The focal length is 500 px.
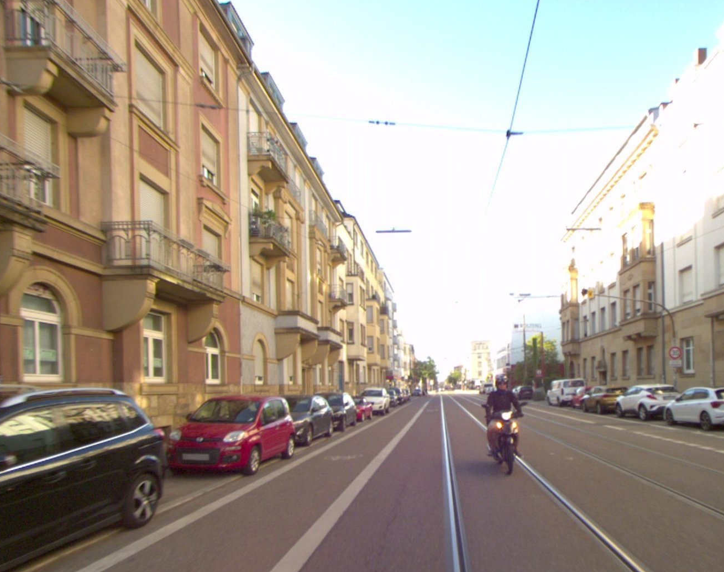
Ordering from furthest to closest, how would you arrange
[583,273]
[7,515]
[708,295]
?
1. [583,273]
2. [708,295]
3. [7,515]

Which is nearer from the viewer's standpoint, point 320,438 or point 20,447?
point 20,447

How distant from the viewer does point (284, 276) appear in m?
25.2

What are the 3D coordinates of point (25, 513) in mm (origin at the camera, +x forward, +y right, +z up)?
(4487, -2854, -1968)

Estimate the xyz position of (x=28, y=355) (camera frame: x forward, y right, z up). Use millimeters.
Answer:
(10606, -6251, -1445)

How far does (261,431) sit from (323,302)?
22.8m

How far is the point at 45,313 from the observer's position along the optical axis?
11.4 m

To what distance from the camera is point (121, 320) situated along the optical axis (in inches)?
485

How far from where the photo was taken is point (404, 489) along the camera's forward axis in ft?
25.0

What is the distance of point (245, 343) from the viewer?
805 inches

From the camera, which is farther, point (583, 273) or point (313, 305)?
point (583, 273)

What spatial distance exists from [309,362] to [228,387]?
1151 centimetres

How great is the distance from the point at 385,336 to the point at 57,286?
53.4 m

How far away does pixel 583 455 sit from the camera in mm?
10764

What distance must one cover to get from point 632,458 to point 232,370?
14.0 m

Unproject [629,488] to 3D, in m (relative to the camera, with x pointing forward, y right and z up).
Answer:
(7.07, 4.27, -3.18)

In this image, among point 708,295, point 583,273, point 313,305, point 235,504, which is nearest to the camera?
point 235,504

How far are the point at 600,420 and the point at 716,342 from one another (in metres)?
6.15

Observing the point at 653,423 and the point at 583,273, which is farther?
the point at 583,273

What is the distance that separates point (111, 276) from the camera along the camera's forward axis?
40.7ft

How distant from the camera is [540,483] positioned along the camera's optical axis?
7.71 metres

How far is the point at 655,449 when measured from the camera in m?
11.3

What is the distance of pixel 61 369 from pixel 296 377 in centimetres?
1566
